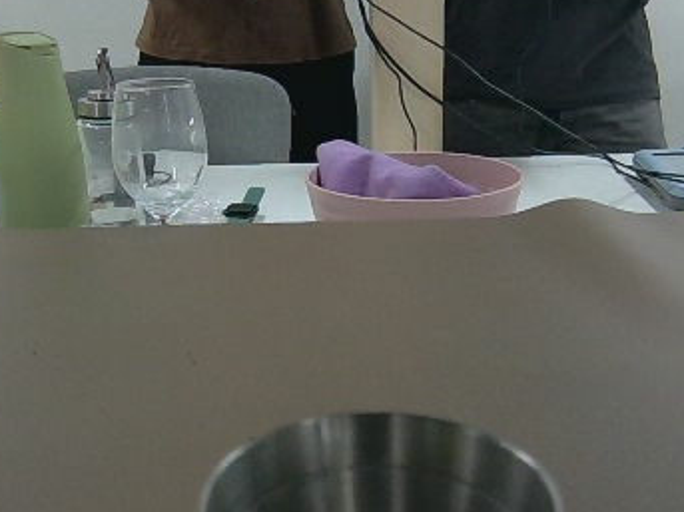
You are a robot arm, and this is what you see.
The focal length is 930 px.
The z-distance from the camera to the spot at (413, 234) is 25 inches.
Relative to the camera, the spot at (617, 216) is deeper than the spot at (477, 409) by 10 inches.
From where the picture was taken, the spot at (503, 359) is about 17 inches away.
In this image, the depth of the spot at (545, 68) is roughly 62 inches.
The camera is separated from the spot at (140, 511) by 13 inches.
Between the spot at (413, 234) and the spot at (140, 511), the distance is 14 inches.
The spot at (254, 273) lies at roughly 22 inches from the camera.
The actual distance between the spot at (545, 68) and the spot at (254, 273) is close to 44 inches.
